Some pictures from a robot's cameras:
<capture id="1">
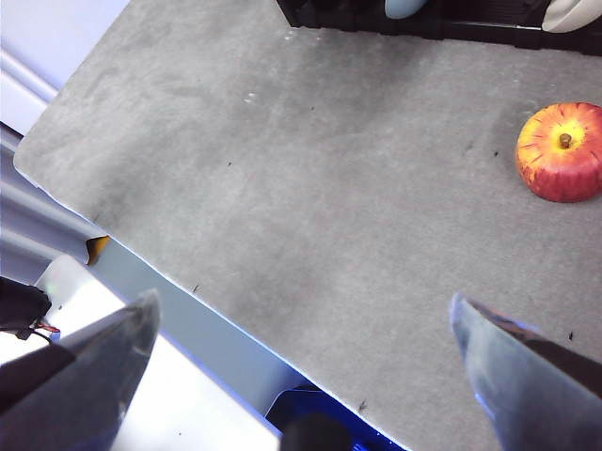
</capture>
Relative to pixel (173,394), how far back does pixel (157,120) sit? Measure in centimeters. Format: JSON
{"estimate_cm": 21.5}
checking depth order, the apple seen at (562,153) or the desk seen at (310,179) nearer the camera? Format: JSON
{"estimate": "apple"}
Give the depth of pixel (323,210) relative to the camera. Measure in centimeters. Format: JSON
{"estimate_cm": 43.6}
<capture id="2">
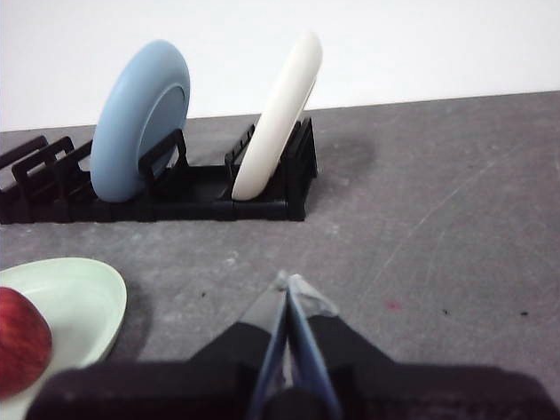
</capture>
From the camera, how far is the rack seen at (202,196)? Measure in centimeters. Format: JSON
{"estimate_cm": 50.5}
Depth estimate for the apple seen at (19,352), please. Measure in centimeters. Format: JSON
{"estimate_cm": 26.5}
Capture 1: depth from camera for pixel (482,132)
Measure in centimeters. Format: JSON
{"estimate_cm": 39.9}
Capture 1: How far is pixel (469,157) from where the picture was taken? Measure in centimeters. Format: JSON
{"estimate_cm": 39.3}
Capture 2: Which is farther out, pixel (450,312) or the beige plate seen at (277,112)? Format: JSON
{"estimate": "beige plate seen at (277,112)"}
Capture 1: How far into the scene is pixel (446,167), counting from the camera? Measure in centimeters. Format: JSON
{"estimate_cm": 39.9}
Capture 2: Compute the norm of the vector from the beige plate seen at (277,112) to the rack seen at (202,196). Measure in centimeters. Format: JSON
{"estimate_cm": 19.3}
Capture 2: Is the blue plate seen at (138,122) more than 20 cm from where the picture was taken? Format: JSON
{"estimate": true}
